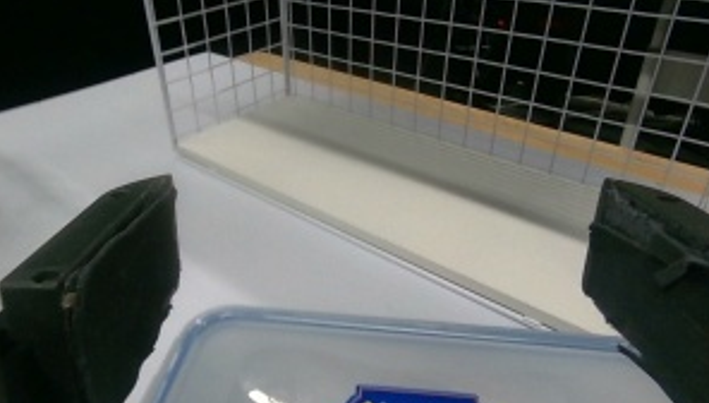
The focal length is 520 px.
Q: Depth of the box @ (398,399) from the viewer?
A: 10.4 inches
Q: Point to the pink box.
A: I can't find the pink box in this picture.
